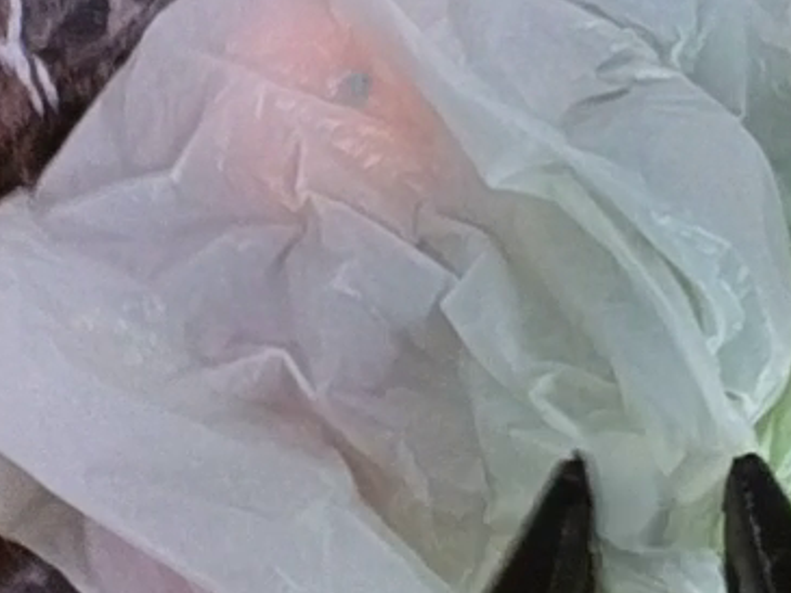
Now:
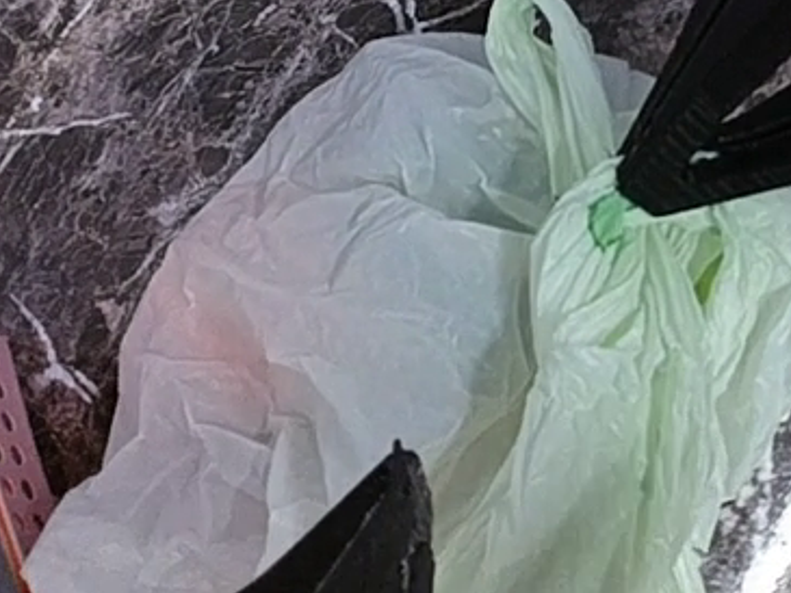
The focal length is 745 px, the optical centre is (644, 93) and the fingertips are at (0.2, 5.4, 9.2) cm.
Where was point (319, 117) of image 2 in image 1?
out of view
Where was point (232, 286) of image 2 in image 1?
[408, 41]
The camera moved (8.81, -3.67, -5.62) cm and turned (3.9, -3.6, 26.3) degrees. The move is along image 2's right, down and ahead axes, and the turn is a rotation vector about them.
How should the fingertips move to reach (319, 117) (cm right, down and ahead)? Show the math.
Match in image 1: out of view, so can't triangulate
Depth: about 24.1 cm
Right of the camera: about -11.2 cm
Down from the camera: about 0.8 cm
From the fingertips = (right, down, depth) - fingertips = (-11.2, 0.8, 24.1) - (0.2, 5.4, 9.2) = (-11.4, -4.6, 14.9) cm
Would closing now pinch that exact spot? no
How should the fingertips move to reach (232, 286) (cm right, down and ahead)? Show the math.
Match in image 1: (408, 41)
Lens distortion: too large to triangulate
Depth: about 17.7 cm
Right of the camera: about -11.2 cm
Down from the camera: about 5.3 cm
From the fingertips = (right, down, depth) - fingertips = (-11.2, 5.3, 17.7) - (0.2, 5.4, 9.2) = (-11.4, -0.1, 8.5) cm
Would closing now pinch that exact spot? no
